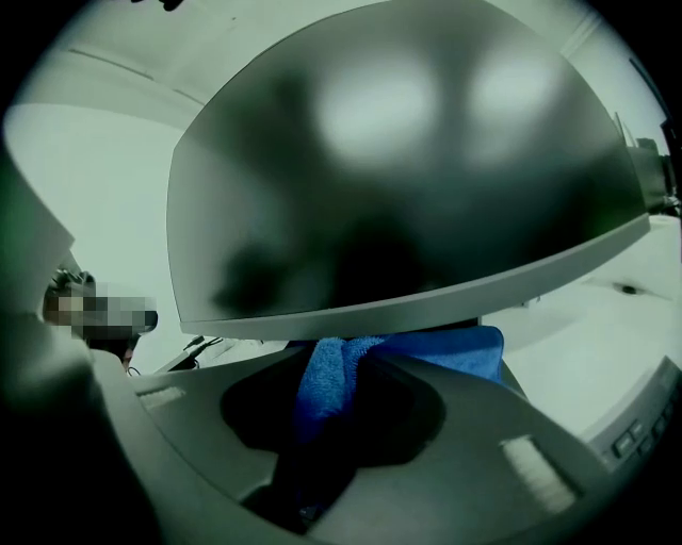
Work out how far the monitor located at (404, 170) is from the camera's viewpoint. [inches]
2.8 inches
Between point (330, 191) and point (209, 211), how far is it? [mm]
115 millimeters
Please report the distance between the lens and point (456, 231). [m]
0.070 meters
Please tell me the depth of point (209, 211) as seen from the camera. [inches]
4.5 inches
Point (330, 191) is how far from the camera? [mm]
83 millimeters
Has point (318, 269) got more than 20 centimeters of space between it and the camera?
no
